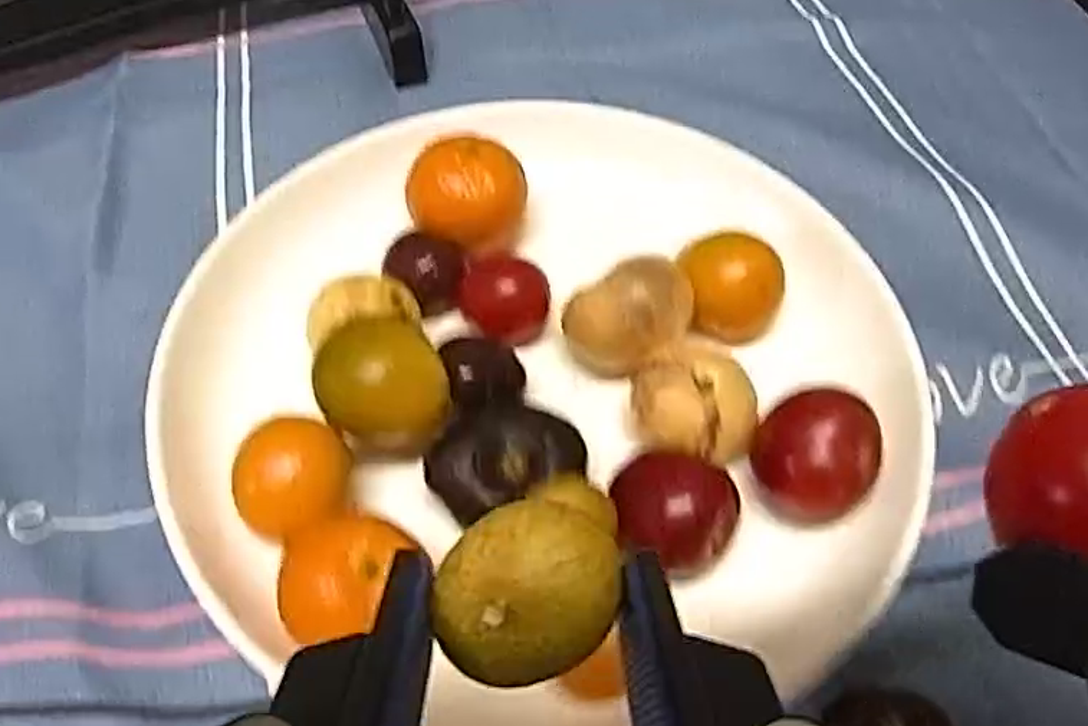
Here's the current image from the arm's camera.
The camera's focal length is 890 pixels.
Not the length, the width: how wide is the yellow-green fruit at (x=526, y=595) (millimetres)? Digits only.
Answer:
28
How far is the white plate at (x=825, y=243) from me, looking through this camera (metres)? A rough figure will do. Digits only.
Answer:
0.31
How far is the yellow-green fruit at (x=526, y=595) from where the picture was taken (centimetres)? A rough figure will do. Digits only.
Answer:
11
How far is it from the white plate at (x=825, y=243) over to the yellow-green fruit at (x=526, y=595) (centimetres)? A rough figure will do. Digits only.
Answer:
24
